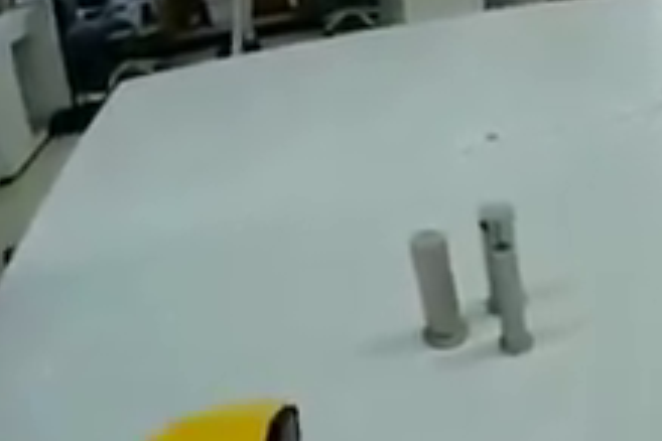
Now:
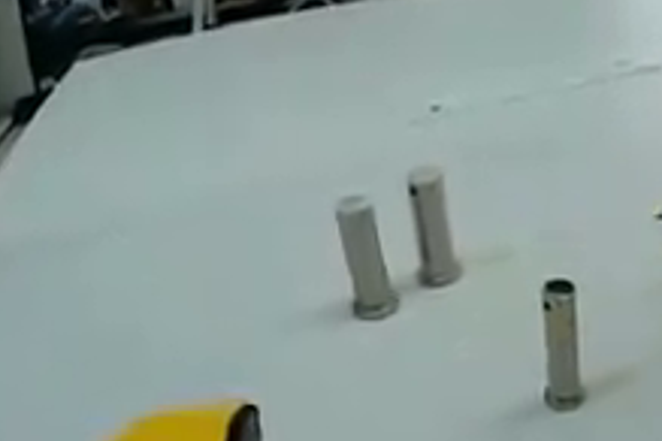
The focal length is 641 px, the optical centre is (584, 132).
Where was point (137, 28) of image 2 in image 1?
[174, 43]
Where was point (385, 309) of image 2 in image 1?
[455, 338]
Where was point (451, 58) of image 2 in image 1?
[503, 85]
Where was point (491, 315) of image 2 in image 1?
[556, 346]
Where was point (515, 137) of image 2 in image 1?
[571, 166]
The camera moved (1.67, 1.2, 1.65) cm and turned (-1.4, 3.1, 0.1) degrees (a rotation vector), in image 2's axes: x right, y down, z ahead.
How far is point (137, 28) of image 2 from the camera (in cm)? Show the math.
Match in image 1: (174, 43)
Lens distortion: too large to triangulate
Depth by eye ≈ 366.2 cm
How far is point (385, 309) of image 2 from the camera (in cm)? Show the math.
Match in image 1: (455, 338)
Lens distortion: too large to triangulate
Depth by eye ≈ 32.0 cm
